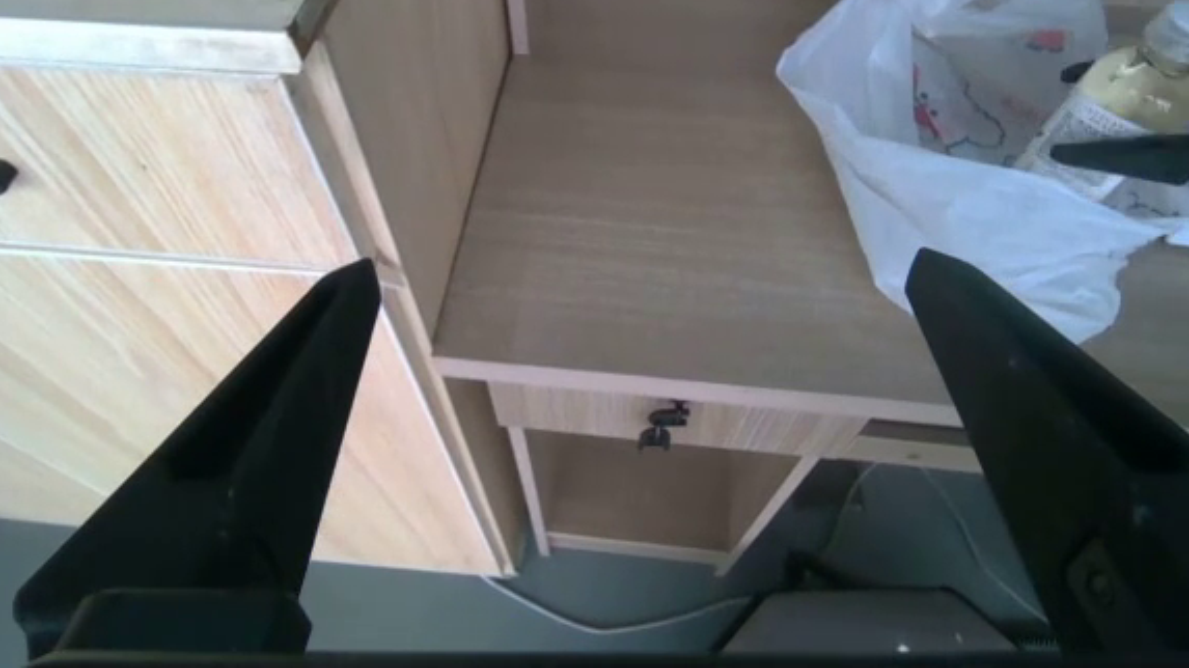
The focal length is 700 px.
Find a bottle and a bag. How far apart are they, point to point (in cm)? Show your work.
Bottle: at (1138, 94), depth ≈ 40.8 cm
Bag: at (920, 75), depth ≈ 60.0 cm
Difference across the image ≈ 8.3 cm
Depth difference = 60.0 − 40.8 = 19.2 cm
Total distance = √(difference across the image² + depth difference²) = √(8.3² + 19.2²) = 20.9 cm
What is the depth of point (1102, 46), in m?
0.531
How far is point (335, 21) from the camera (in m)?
0.275
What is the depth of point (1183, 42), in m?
0.384
